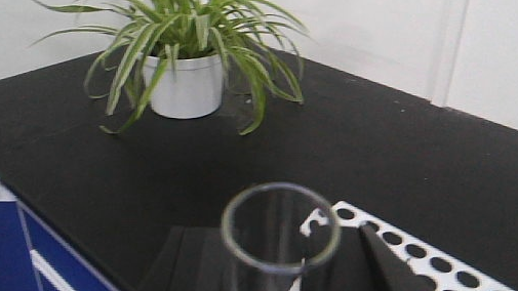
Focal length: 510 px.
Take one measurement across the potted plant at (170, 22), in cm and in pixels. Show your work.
Actual size ≈ 52.9 cm
Endpoints: (75, 2), (296, 49)
Apparent size = √((296 - 75)² + (49 - 2)²) = 226 px
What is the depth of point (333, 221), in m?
0.101
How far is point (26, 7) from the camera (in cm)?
107.5
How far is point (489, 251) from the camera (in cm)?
67.6
